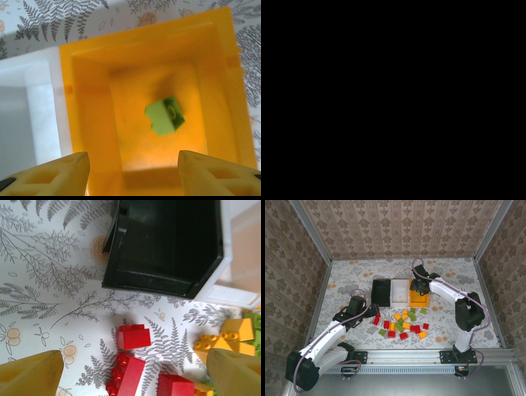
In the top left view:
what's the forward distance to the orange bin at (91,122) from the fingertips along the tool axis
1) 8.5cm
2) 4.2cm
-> 2)
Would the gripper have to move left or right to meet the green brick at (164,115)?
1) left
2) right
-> 2)
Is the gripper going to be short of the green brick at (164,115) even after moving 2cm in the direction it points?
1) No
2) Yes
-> 2)
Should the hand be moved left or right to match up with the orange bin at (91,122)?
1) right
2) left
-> 2)
